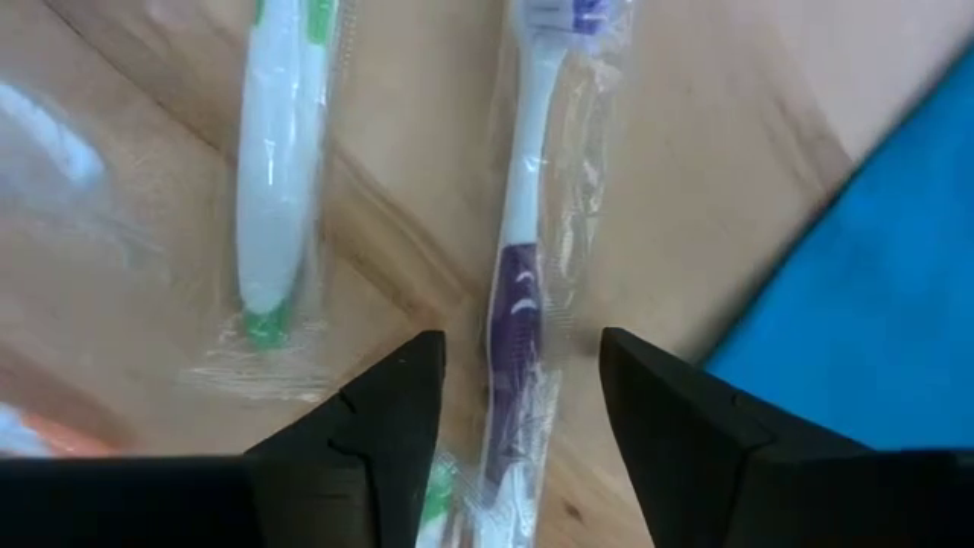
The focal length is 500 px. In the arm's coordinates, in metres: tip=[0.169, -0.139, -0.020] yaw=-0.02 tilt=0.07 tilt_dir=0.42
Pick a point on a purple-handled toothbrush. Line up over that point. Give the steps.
Purple-handled toothbrush: at (518, 289)
Going straight down, the gripper lands at: (531, 353)
Error right in the picture ≈ -0.004 m
Error up in the picture ≈ 0.020 m
Picture right, in the arm's axes = (cos(yaw), sin(yaw)) = (cos(-0.02), sin(-0.02)) = (1.000, -0.020)
Picture up, in the arm's axes = (-sin(yaw), cos(yaw)) = (0.020, 1.000)
Move = error right · picture right + error up · picture up = -0.004 · (1.000, -0.020) + 0.020 · (0.020, 1.000) = (-0.004, 0.020) m
Goal = tip + move = (0.169, -0.139) + (-0.004, 0.020) = (0.165, -0.119) m
Distance to move = √((-0.004)² + 0.020²) = 0.02040 m
Lined up before moving (within 0.02 m)? 0.02040 ≥ 0.02, so no
